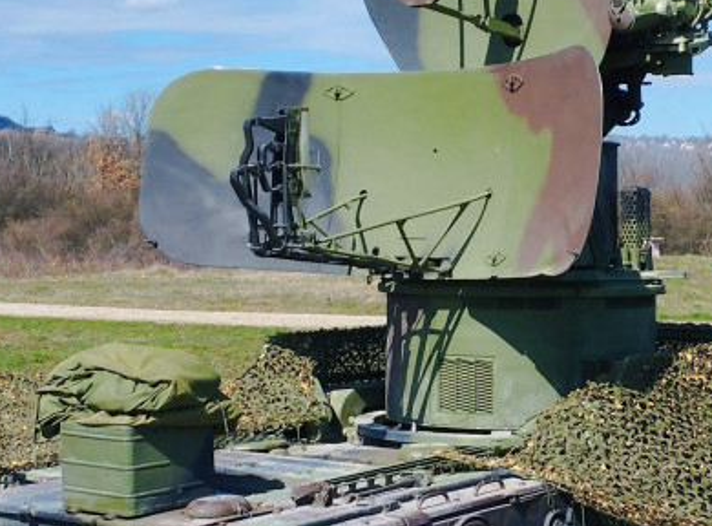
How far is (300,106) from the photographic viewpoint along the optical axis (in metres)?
11.8

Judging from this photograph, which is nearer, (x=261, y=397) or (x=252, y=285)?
(x=261, y=397)

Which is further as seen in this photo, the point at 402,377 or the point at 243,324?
the point at 243,324

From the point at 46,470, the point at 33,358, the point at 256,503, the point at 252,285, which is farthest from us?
the point at 252,285

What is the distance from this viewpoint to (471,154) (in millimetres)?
11222

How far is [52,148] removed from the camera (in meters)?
72.1

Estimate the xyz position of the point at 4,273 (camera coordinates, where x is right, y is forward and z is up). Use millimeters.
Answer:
(-9015, 43406, -263)

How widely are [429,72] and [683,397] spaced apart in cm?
280

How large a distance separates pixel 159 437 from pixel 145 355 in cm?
50

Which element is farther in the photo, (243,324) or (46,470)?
(243,324)

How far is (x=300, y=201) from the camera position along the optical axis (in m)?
11.7

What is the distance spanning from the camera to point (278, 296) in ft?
113

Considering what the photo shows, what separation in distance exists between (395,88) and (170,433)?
3.34 meters

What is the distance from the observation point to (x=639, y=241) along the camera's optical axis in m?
11.8

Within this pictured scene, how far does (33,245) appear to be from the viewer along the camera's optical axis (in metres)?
52.7

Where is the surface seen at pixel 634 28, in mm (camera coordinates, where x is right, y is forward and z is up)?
(1871, 11131, 1579)

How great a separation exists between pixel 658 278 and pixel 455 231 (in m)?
1.66

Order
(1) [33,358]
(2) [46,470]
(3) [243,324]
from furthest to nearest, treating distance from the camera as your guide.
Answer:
(3) [243,324] > (1) [33,358] > (2) [46,470]

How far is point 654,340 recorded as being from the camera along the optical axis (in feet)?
40.0

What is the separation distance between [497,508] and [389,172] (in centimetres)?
295

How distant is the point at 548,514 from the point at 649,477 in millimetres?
673

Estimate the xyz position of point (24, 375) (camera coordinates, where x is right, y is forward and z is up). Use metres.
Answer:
(-2.85, 14.54, -0.97)

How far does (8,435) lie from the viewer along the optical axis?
12.8m
